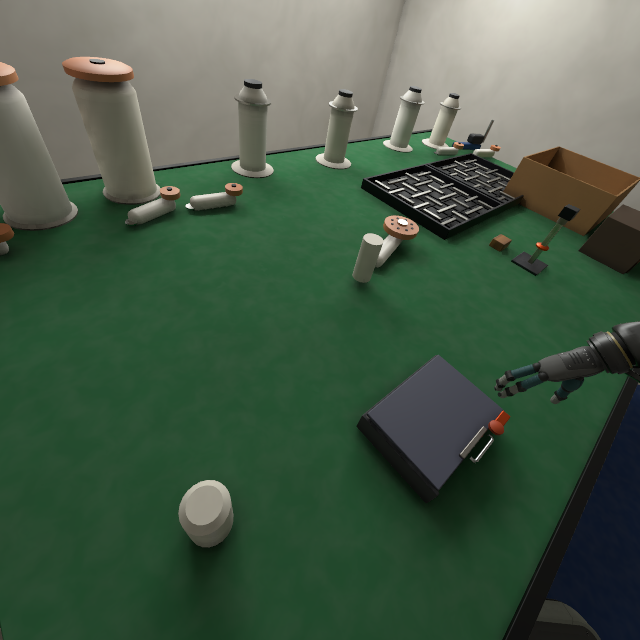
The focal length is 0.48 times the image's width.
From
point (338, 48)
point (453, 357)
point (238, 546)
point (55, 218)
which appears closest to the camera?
point (238, 546)

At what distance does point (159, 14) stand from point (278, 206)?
1.743 m

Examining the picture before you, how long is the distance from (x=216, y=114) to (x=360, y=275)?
230.3cm

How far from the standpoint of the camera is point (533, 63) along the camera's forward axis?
7.930 ft

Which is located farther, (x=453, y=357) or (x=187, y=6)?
(x=187, y=6)

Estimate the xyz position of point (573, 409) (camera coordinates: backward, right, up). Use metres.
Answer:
(-0.767, 0.608, -0.215)

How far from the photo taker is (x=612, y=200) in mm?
1336

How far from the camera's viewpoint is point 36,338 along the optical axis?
2.202 feet

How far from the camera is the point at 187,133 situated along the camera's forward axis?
2.407m

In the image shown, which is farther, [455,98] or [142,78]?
[142,78]

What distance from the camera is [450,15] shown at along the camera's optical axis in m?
2.685

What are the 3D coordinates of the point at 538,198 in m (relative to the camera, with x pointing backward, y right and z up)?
(-1.527, 1.044, 0.581)

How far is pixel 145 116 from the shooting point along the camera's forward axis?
2169 mm

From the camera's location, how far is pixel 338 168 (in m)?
1.536

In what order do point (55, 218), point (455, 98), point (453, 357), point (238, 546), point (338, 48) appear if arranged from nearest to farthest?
1. point (238, 546)
2. point (453, 357)
3. point (55, 218)
4. point (455, 98)
5. point (338, 48)

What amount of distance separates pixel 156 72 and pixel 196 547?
2648mm

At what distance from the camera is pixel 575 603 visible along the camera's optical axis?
44.52 inches

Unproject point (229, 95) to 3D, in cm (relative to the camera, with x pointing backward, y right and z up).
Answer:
(-243.2, -68.9, 170.9)

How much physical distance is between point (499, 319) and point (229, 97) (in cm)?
257.0

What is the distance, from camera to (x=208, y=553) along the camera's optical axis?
47.4 centimetres

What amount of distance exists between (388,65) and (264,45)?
4.917 ft

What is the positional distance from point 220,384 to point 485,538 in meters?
0.558

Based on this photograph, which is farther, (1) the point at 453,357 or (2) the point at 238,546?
(1) the point at 453,357
